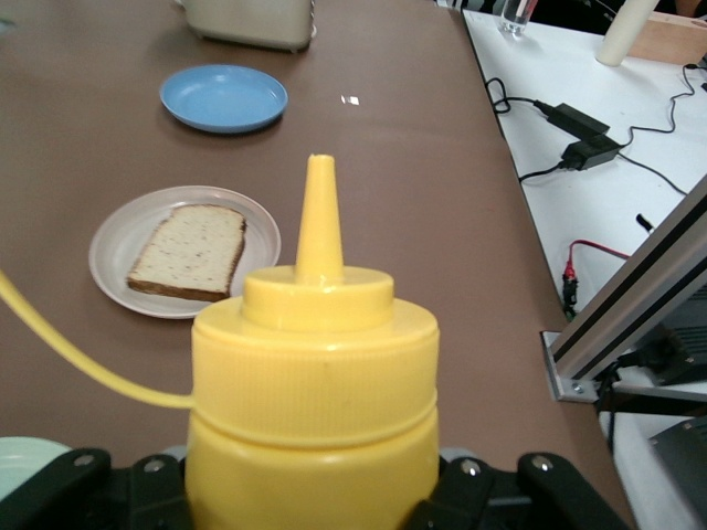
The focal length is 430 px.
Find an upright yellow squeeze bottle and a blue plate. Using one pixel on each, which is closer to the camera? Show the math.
Upright yellow squeeze bottle: pixel (315, 377), depth ≈ 7.8 cm
Blue plate: pixel (224, 98), depth ≈ 71.3 cm
Comparison: 7.8 < 71.3
Closer to the camera: upright yellow squeeze bottle
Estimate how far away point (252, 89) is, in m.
0.74
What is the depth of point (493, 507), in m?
0.10
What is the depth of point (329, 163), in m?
0.10
